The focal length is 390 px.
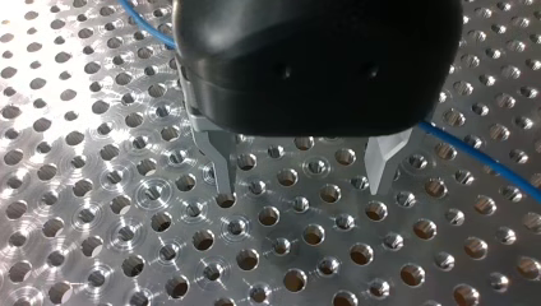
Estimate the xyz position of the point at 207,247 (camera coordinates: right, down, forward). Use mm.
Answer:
(-29, 35, 165)

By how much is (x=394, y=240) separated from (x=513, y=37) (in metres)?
0.139

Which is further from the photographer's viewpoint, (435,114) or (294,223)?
(435,114)

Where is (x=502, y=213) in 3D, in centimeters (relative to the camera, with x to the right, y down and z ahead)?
(9.5, 2.0, 16.2)

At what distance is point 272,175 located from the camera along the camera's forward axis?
0.174 m

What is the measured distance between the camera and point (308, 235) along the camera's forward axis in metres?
0.163

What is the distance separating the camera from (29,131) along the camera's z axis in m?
0.188

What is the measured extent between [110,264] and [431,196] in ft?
0.447

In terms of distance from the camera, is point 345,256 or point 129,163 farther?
point 129,163

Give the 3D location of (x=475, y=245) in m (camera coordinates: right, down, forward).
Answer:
(0.081, 0.032, 0.157)

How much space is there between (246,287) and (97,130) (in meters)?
0.106

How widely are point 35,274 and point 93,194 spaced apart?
38 mm

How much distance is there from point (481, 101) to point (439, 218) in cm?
6.9

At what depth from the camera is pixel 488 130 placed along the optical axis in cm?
18.3

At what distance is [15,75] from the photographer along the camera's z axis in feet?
0.679

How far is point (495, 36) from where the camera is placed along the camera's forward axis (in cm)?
21.2

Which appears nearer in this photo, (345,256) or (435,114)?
(345,256)

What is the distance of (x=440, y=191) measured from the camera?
0.553ft

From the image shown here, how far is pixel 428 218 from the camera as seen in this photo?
0.532 ft

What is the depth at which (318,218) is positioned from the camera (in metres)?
0.163

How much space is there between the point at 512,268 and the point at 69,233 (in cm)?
17.9
